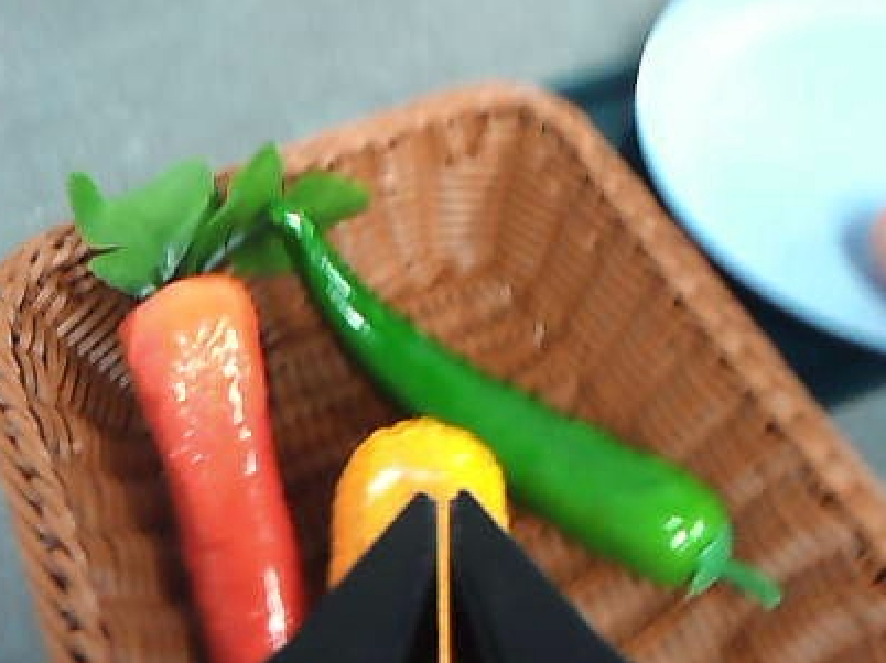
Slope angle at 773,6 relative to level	42°
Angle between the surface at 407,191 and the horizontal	70°
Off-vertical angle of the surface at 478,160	24°
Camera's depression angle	59°
